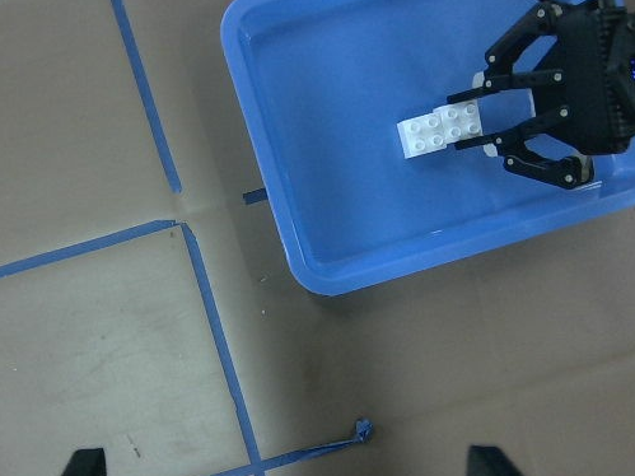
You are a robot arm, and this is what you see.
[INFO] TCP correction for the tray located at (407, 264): Right by 5 inches, up by 0 inches
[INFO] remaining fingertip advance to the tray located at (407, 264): 14 inches
